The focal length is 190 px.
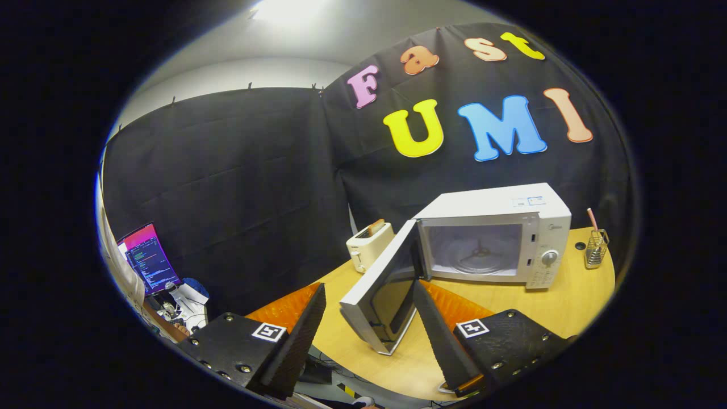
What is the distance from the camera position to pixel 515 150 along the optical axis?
21.85 inches

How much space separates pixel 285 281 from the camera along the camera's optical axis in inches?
36.08

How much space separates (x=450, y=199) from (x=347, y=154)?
802 millimetres

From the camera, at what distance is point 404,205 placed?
1021 mm

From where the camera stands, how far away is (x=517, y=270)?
0.33m

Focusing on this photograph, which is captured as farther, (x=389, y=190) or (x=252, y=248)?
(x=389, y=190)

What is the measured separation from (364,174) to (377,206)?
240 mm

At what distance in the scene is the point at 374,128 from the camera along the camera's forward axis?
984 millimetres

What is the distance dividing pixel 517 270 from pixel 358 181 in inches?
40.56

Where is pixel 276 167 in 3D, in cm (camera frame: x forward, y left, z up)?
(95.0, 53.1, 29.1)

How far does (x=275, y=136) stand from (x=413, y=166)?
0.84 meters

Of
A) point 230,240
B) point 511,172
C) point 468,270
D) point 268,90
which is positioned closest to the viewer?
point 468,270

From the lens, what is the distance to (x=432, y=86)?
0.68 m

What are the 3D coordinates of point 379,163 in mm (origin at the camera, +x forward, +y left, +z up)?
(1041, -60, 318)

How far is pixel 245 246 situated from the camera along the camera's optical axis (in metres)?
0.81

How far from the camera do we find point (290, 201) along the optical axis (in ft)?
3.25

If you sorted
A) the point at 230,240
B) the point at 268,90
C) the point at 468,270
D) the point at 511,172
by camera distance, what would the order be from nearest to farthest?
the point at 468,270 < the point at 511,172 < the point at 230,240 < the point at 268,90

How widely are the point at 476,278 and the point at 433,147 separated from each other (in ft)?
2.26

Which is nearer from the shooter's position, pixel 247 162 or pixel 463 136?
pixel 463 136

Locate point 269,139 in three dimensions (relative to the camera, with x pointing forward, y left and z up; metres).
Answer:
(0.924, 0.596, 0.499)

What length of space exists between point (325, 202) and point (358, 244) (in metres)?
0.55

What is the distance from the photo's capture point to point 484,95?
535 mm

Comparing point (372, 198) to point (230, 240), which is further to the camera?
point (372, 198)
